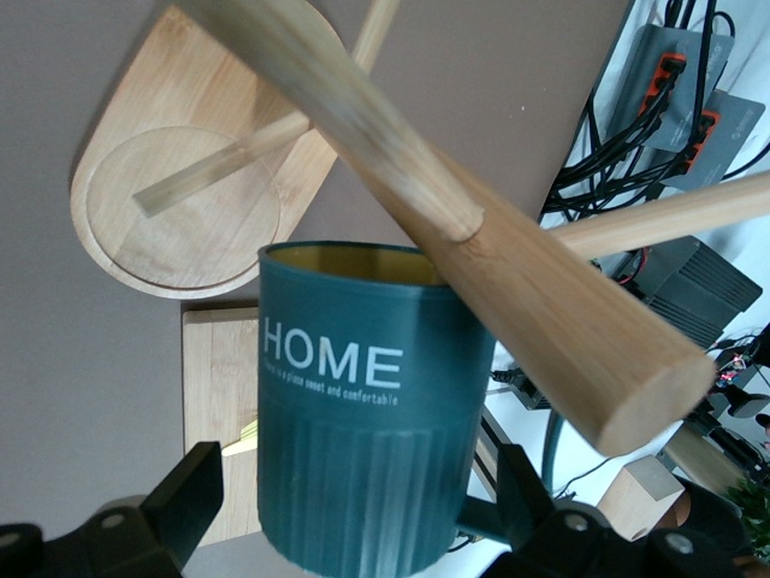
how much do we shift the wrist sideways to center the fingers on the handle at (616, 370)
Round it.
About 5 cm right, I think.

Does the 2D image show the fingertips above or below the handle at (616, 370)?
In the 2D image, the fingertips are below the handle at (616, 370).

